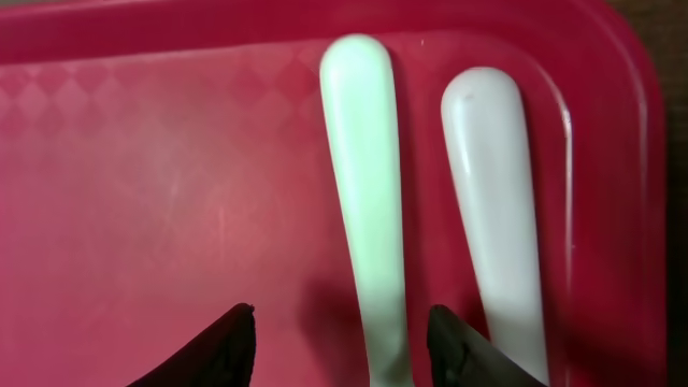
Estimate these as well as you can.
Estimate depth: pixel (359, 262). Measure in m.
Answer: Approximately 0.102 m.
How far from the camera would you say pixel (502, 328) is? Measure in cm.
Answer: Approximately 9.6 cm.
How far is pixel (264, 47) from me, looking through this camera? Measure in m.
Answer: Approximately 0.117 m.
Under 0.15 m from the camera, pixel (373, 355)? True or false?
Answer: True.
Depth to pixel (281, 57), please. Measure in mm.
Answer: Approximately 116 mm.
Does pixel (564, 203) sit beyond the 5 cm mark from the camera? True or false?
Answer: True.
